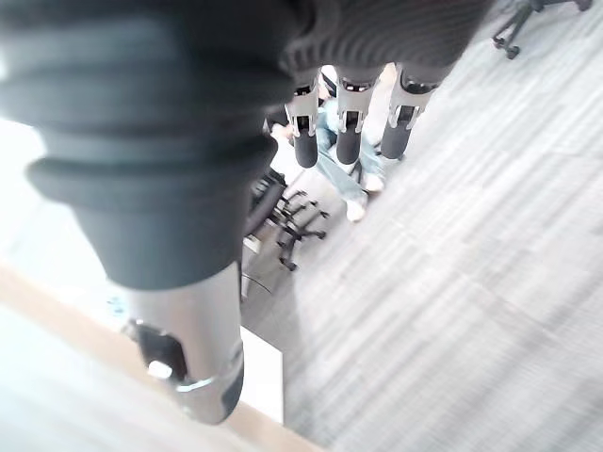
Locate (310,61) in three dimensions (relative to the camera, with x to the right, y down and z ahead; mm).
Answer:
(5, -40, 67)

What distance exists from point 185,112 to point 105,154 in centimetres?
1.5

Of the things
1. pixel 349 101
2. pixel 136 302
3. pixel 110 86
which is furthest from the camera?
pixel 349 101

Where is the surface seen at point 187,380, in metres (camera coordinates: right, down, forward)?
(-0.026, 0.036, 0.077)

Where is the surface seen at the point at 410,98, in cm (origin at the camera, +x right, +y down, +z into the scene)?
(5.3, -6.1, 12.8)

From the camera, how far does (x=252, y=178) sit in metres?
0.063

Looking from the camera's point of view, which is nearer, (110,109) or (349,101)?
(110,109)

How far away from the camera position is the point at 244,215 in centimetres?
6.7

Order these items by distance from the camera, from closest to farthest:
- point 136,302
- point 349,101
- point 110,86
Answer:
point 110,86 < point 136,302 < point 349,101

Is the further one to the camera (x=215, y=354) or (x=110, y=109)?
(x=215, y=354)

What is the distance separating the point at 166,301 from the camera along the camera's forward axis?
6.2 centimetres

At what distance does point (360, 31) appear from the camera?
0.211ft

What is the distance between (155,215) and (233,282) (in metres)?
0.026

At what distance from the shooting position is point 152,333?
6.6 cm

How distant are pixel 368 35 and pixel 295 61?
0.018 metres

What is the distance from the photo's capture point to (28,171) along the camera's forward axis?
0.175 ft

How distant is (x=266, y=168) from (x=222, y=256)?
22 millimetres

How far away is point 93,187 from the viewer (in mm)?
50

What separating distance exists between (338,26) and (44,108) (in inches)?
2.20

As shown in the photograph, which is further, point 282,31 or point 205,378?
point 205,378

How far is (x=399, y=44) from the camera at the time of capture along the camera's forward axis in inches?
2.78

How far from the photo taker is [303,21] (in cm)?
5.5
